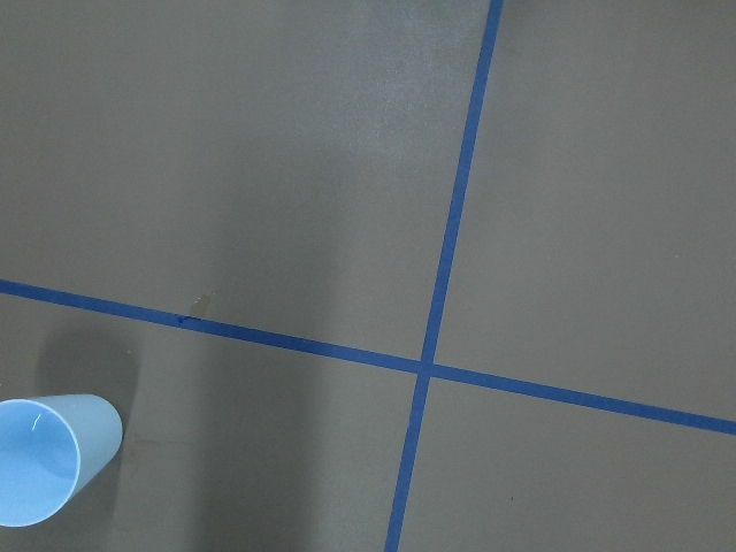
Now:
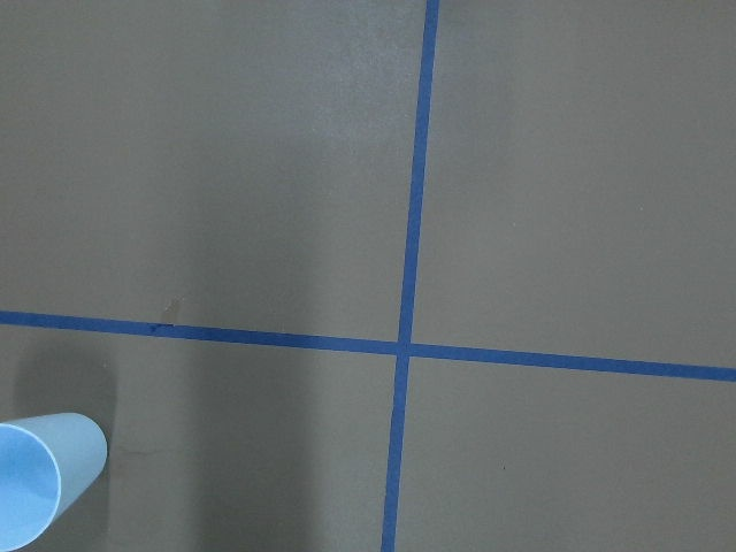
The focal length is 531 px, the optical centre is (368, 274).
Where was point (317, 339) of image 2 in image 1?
[341, 349]
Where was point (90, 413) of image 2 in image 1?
[110, 397]
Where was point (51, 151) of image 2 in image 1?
[100, 135]
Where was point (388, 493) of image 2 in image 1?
[394, 510]
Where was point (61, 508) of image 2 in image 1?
[77, 489]
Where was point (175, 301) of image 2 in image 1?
[205, 296]
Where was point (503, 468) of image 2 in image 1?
[511, 498]
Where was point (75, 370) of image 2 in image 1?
[99, 353]
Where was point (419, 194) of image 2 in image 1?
[456, 217]
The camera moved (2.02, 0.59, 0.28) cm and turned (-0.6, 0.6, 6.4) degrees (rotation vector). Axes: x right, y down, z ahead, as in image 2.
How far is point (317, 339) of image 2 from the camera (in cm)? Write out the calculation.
Same point in image 1: (341, 349)
Lens distortion: small
Corrected for the turn = (341, 349) rotated by (0.6, -0.6, -6.4) degrees = (344, 346)
Parallax in x = 344 - 317 = 27 px
Pixels from centre = 344 - 368 = -24 px
Depth = (focal length * move right - pixels from centre * move ahead) / parallax = (531 * 2.02 - (-24) * 0.28) / 27 = (1072.62 - (-6.72)) / 27 = 1079.34 / 27 = 40.0 cm
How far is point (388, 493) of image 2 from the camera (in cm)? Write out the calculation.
Same point in image 1: (394, 510)
Lens distortion: small
Corrected for the turn = (394, 510) rotated by (0.6, -0.6, -6.4) degrees = (414, 499)
Parallax in x = 414 - 388 = 26 px
Pixels from centre = 414 - 368 = 46 px
Depth = (focal length * move right - pixels from centre * move ahead) / parallax = (531 * 2.02 - 46 * 0.28) / 26 = (1072.62 - 12.88) / 26 = 1059.74 / 26 = 40.8 cm
